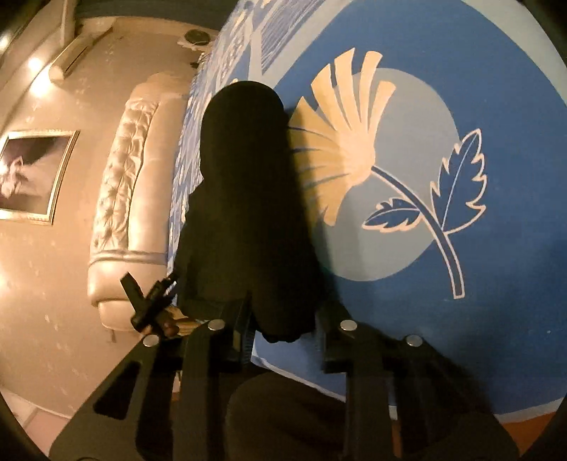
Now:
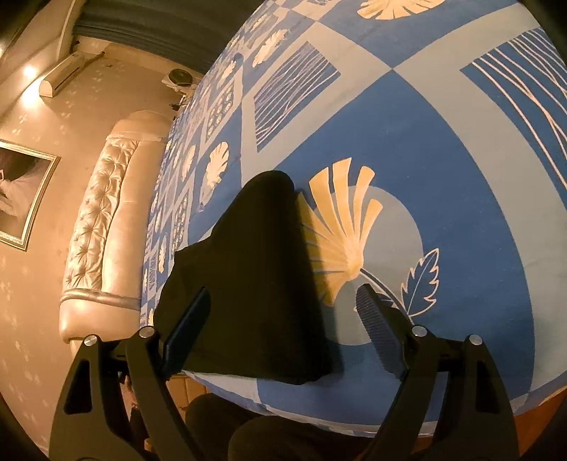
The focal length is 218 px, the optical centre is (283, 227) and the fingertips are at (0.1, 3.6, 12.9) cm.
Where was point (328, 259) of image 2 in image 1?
[329, 162]
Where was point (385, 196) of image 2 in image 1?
[398, 76]
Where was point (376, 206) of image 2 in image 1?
[387, 88]
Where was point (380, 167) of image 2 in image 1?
[388, 49]
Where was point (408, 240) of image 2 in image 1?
[434, 120]
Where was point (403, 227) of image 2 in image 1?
[426, 104]
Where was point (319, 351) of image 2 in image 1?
[308, 295]
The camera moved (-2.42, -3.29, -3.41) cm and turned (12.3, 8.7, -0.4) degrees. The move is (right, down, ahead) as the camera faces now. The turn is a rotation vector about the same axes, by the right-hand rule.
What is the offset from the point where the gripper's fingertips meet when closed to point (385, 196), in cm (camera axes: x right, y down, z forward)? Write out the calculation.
Same point in image 1: (398, 76)
Lens distortion: too large to triangulate
Depth ≈ 12.7 cm
Right of the camera ≈ 6.5 cm
Down from the camera ≈ -1.9 cm
From the fingertips = (right, down, depth) - fingertips = (6.5, -1.9, 12.7) - (0.1, 3.6, 12.9) = (6.4, -5.5, -0.2) cm
Between the fingers? no
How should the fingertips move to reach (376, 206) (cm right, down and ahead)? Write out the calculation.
Same point in image 1: (387, 88)
Lens distortion: too large to triangulate
Depth ≈ 13.1 cm
Right of the camera ≈ 6.0 cm
Down from the camera ≈ -1.3 cm
From the fingertips = (right, down, depth) - fingertips = (6.0, -1.3, 13.1) - (0.1, 3.6, 12.9) = (5.9, -4.9, 0.2) cm
Between the fingers? no
